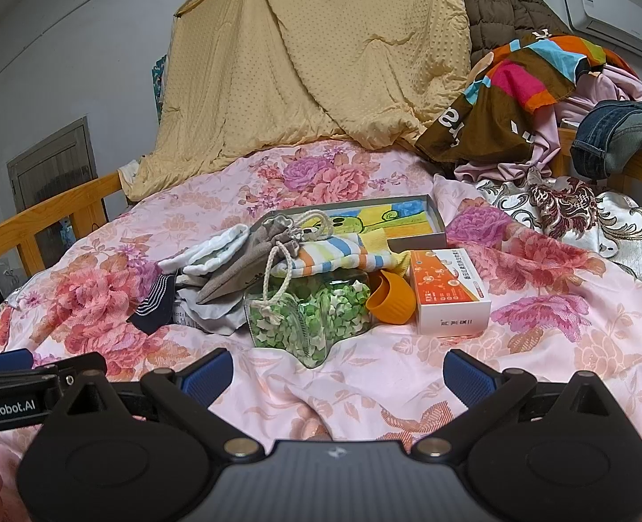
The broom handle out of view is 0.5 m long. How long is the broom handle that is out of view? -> 0.5 m
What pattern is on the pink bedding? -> Large flowers and leaves
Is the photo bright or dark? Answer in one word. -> Bright
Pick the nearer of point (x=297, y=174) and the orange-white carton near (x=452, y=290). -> Going with the orange-white carton near (x=452, y=290).
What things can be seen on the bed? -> There is a clear bag of green and white pieces, an orange and white box, an orange cup-like item, a shallow tray or box with a colourful picture, and assorted cloths and clothes.
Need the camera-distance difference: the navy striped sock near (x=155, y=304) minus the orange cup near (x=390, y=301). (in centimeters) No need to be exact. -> By about 6 centimetres.
